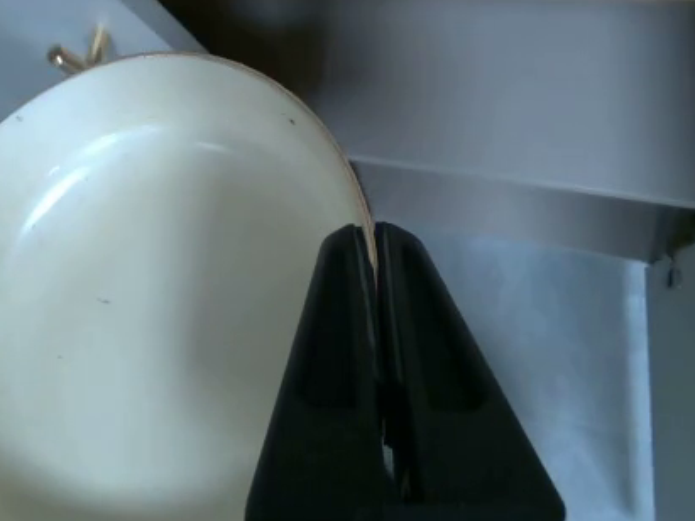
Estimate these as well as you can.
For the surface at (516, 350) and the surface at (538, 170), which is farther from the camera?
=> the surface at (516, 350)
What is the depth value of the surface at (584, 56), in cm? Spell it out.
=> fifty-two centimetres
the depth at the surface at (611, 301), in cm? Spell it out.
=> eighty-four centimetres
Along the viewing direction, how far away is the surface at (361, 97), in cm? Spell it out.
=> fifty-eight centimetres
